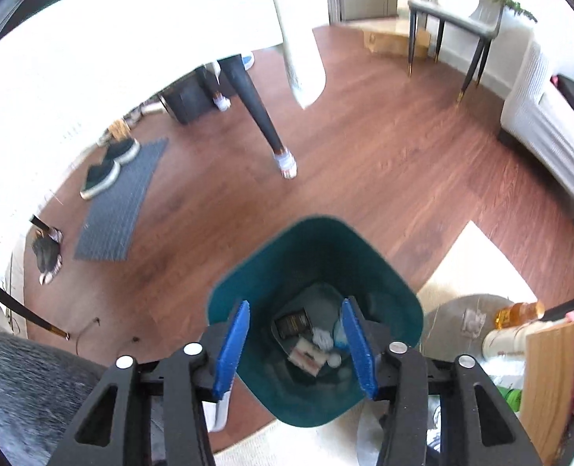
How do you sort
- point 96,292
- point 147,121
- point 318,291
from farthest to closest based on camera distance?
1. point 147,121
2. point 96,292
3. point 318,291

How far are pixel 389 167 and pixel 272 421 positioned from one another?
767 mm

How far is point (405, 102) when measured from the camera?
819mm

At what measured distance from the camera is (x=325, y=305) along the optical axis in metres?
0.53

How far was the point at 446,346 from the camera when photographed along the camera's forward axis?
33.0cm

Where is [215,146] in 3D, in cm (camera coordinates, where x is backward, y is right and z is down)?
(-83.8, -27.0, -32.7)

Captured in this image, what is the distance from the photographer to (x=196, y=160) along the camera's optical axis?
81.9 centimetres

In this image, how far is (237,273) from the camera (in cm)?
30.6

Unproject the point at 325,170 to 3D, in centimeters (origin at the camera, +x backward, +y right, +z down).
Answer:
(-70.5, 11.4, -18.9)

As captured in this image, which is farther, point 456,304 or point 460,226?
point 460,226

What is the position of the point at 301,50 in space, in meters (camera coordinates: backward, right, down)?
(-0.316, 0.021, -0.306)

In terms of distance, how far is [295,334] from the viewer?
501mm

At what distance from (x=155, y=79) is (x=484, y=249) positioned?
83.3cm

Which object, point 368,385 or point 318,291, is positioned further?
point 318,291

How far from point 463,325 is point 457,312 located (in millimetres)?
30

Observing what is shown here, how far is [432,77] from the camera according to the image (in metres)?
0.92

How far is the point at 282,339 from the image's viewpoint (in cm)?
50.5

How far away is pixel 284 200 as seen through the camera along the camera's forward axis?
2.223 ft

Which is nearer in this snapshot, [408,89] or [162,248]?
[162,248]

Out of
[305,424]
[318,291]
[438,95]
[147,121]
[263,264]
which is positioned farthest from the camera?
[147,121]

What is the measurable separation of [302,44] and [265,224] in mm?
457

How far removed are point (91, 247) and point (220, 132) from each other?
70.5 centimetres

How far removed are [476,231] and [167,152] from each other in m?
1.16
